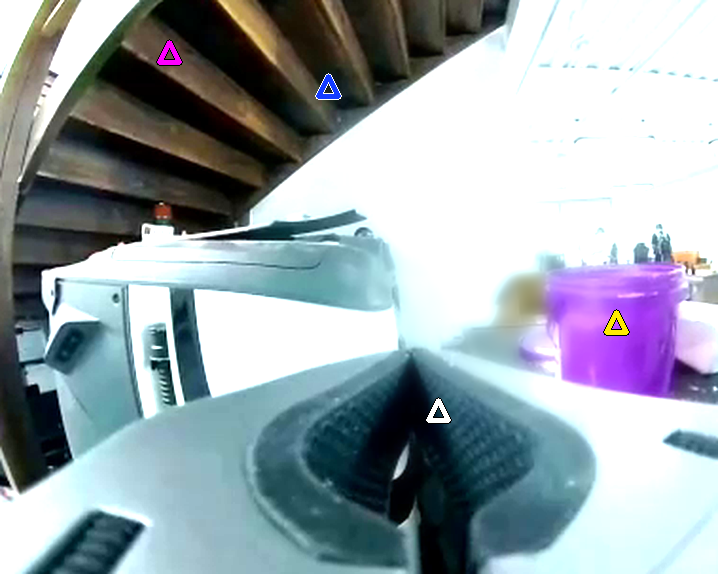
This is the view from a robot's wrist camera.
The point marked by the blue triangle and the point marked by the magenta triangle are 83 cm apart.
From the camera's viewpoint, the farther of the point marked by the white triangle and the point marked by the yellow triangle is the point marked by the yellow triangle.
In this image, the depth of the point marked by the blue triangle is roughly 126 cm.
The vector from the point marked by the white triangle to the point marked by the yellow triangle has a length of 26 cm.
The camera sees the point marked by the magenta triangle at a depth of 65 cm.
